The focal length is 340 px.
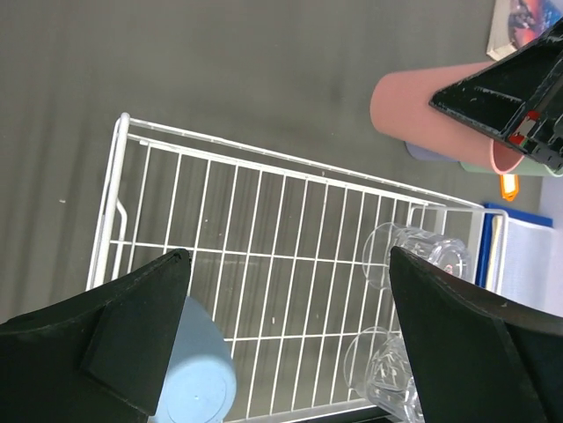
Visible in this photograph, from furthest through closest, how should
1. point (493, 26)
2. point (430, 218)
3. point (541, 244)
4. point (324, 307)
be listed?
point (541, 244) > point (493, 26) > point (430, 218) > point (324, 307)

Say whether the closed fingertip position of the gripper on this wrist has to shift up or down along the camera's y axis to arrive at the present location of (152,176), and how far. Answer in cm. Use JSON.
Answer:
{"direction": "up", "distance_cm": 5.3}

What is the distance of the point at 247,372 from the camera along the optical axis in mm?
387

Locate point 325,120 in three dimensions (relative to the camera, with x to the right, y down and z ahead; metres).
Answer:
(0.049, -0.113, 0.424)

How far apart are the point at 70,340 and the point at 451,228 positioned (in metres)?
0.566

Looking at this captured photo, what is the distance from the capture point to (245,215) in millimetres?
380

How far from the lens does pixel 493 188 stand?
59.4 centimetres

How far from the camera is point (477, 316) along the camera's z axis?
0.077 meters

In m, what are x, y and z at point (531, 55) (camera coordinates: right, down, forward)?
(0.158, -0.100, 0.219)

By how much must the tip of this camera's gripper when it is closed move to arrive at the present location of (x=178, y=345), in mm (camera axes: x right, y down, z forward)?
(-70, 65, 69)

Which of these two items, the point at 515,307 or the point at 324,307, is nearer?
the point at 515,307

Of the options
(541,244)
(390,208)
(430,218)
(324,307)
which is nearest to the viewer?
(324,307)

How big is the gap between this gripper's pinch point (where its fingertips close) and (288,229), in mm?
256

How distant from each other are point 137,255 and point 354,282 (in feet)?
0.887

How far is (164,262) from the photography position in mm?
125

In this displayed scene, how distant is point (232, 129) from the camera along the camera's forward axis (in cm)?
36.9

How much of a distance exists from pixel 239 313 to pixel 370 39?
384 mm

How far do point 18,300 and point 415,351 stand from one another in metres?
0.320

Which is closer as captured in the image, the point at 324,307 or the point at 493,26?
the point at 324,307

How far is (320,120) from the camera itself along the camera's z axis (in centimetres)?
42.1

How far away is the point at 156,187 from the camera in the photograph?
33.4 centimetres

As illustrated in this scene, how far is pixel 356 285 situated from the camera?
0.456 m

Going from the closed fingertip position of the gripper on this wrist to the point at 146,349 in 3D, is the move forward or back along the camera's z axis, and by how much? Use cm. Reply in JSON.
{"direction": "back", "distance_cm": 4.2}

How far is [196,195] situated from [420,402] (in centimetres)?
28.8

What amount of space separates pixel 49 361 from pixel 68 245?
0.912 ft

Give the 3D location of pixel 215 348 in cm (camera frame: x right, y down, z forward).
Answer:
(-4.5, 8.8, 22.2)

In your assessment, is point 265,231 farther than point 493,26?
No
